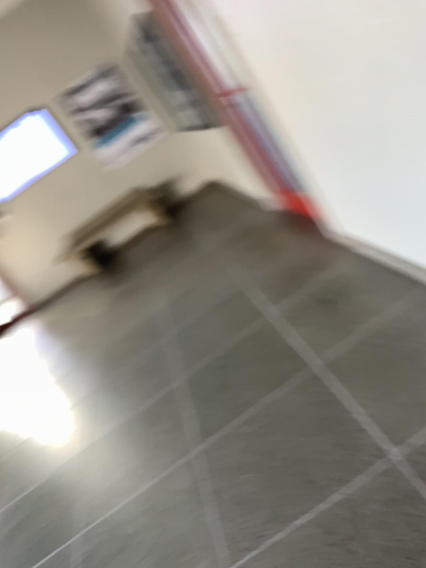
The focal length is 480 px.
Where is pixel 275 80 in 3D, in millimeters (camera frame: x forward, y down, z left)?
(2258, -956, -290)

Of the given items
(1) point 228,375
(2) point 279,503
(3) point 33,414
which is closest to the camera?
(2) point 279,503

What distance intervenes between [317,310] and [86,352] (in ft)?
8.23

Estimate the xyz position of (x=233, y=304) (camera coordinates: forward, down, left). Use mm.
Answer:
(3271, 147, -132)

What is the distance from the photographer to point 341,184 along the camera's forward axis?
2.39 metres

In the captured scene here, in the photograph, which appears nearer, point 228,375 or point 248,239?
point 228,375

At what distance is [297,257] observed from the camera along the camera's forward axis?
129 inches

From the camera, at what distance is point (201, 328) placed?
325 centimetres

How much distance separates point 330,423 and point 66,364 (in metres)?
3.13

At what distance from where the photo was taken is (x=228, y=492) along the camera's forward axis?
190cm

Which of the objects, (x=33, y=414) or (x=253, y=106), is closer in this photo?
(x=253, y=106)

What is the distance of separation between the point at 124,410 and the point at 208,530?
131cm

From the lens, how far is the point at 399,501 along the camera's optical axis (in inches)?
57.4

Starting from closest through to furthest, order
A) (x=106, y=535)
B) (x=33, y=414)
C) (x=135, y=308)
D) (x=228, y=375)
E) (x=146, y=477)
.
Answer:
1. (x=106, y=535)
2. (x=146, y=477)
3. (x=228, y=375)
4. (x=33, y=414)
5. (x=135, y=308)

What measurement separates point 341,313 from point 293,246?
114cm

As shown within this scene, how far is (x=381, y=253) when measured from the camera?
2.49m

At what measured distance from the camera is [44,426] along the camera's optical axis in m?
3.51

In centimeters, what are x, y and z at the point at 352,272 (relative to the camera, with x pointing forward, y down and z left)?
(268, -5, -78)

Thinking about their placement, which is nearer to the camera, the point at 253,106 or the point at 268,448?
the point at 268,448

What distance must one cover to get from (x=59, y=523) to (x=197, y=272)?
2313 millimetres

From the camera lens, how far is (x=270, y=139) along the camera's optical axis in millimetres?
2941

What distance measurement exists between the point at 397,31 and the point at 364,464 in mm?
1347

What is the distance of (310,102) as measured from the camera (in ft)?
6.80
